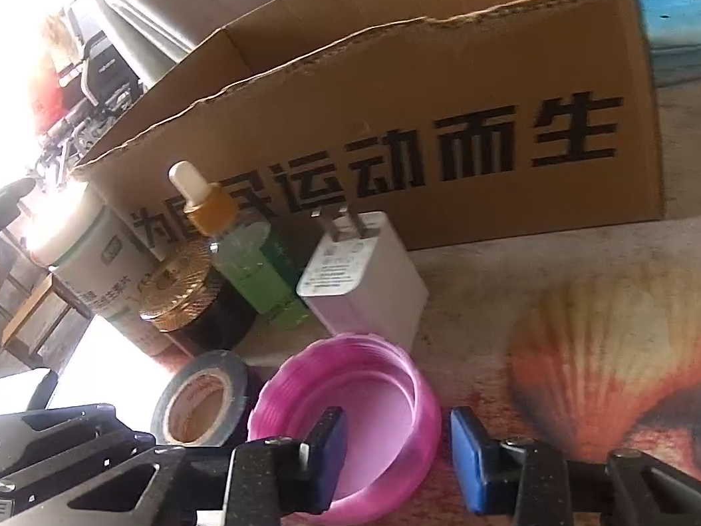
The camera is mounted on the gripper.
Input: Ignoring left and right, is the white charger up or down from the box at <461, 82> in the picture?
A) up B) down
Output: B) down
Input: To be centred horizontally in the shot, must the box at <461, 82> move to the right or to the left?
A) right B) left
Output: B) left
Input: In this wrist-camera shot, is the white charger to the right or the left of the bottle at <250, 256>?
A) left B) right
Output: B) right
